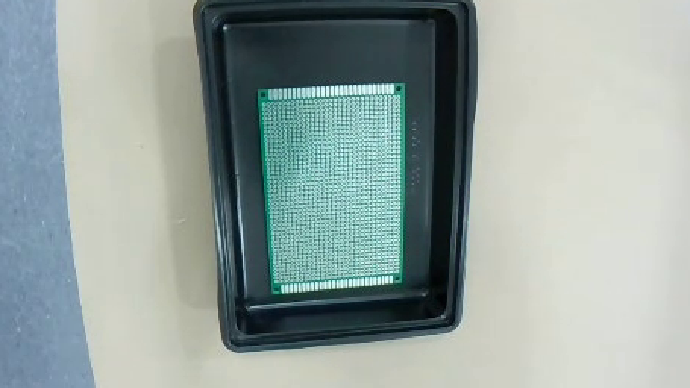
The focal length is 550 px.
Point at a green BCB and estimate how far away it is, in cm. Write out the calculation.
Location: (337, 190)
Opposite edges: (330, 85), (343, 288)
Size in pixels = √((343 - 330)² + (288 - 85)²) = 203 px
Real size ≈ 11.8 cm
Distance from the camera = focal length × real size / size in pixels = 550 × 11.8 / 203 = 32.0 cm
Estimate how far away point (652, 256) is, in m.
0.335
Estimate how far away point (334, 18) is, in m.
0.262
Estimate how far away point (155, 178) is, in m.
0.295
